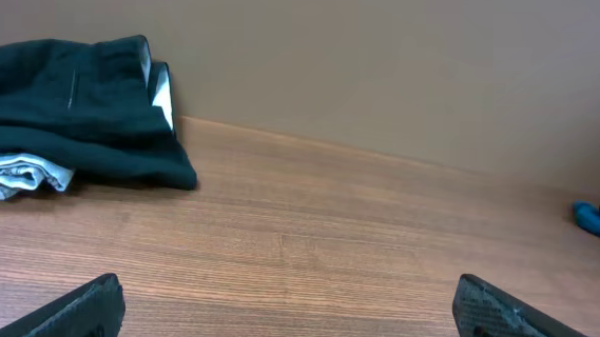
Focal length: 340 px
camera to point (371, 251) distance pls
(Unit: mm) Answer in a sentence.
Point (371, 251) is at a depth of 406 mm.

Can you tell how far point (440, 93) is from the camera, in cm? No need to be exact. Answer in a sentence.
Point (440, 93) sits 61 cm from the camera.

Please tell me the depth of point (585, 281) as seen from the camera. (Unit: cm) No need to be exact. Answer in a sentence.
Measured from the camera, point (585, 281) is 48 cm away.

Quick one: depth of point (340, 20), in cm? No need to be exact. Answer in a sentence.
Along the camera's viewing axis, point (340, 20) is 53 cm out.

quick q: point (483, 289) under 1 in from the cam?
Nope.

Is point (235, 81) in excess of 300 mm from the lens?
Yep.

